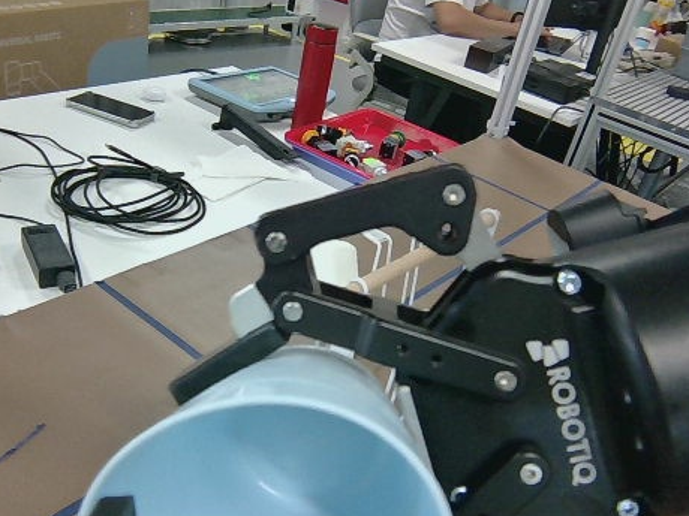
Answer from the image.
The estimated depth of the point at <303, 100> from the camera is 140.2cm.
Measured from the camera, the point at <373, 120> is 150.9cm away.
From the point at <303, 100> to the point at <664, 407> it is 130.1cm.
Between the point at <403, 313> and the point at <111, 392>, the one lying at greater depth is the point at <111, 392>.
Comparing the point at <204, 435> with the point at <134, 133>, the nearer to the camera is the point at <204, 435>.
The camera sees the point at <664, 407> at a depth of 15.9cm.
